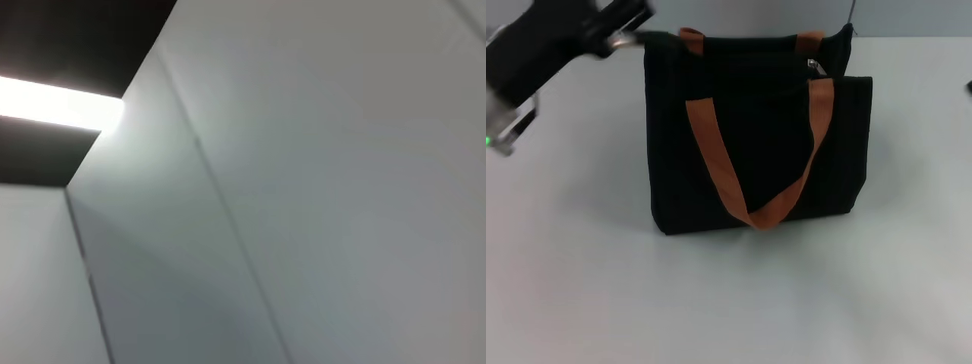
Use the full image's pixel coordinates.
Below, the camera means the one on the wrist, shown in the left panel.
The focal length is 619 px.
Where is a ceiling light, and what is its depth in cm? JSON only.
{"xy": [7, 95], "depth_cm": 132.4}
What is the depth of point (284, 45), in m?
0.796
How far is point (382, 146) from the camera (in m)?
0.665
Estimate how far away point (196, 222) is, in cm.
93.0
